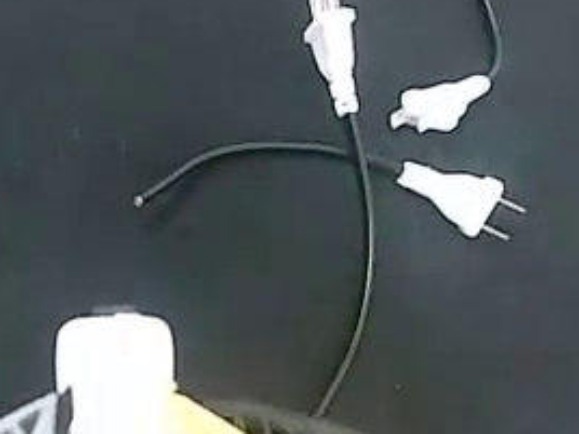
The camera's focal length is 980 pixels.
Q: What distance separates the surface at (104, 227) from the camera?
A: 0.341 metres.
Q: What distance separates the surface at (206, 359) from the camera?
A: 0.349 metres.
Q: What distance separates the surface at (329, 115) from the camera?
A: 0.405 metres.
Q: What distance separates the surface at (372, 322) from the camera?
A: 0.391 metres.
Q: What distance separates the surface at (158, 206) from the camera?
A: 0.355 metres.
